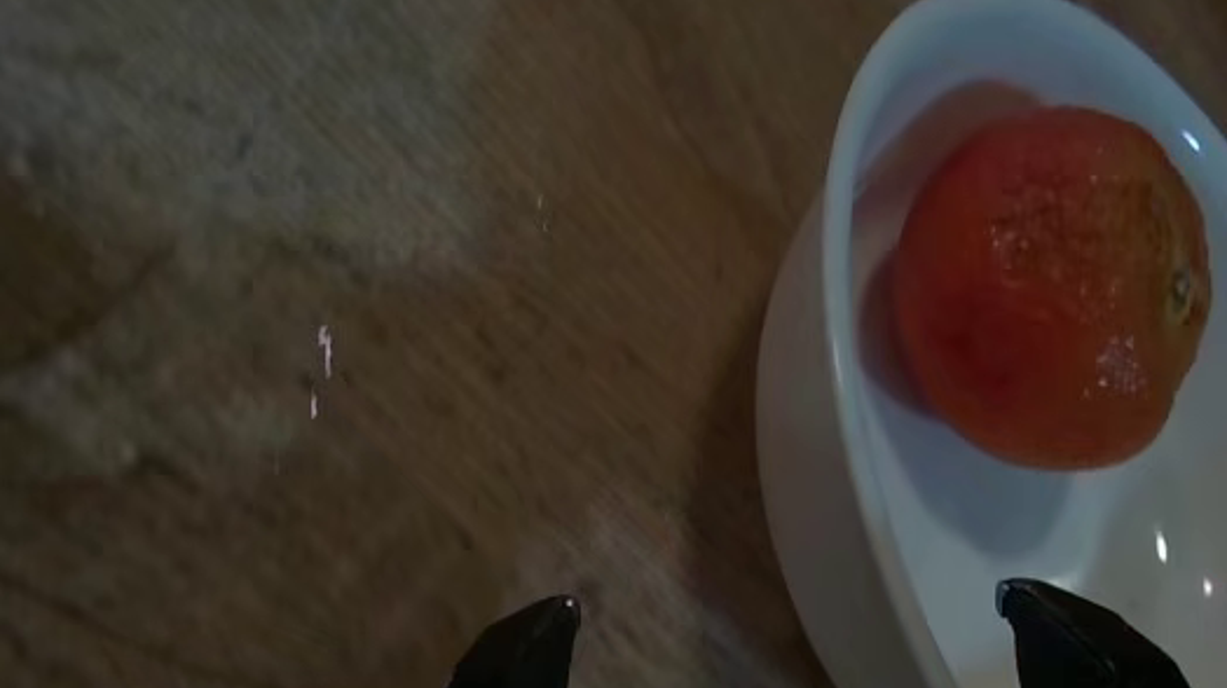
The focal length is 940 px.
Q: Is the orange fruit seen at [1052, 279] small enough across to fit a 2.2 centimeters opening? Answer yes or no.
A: no
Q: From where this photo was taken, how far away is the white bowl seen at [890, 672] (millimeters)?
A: approximately 111 millimeters
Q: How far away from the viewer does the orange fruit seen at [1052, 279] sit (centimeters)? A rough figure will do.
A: approximately 14 centimeters
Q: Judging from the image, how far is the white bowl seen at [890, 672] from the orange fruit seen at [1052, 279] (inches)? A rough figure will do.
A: approximately 3 inches
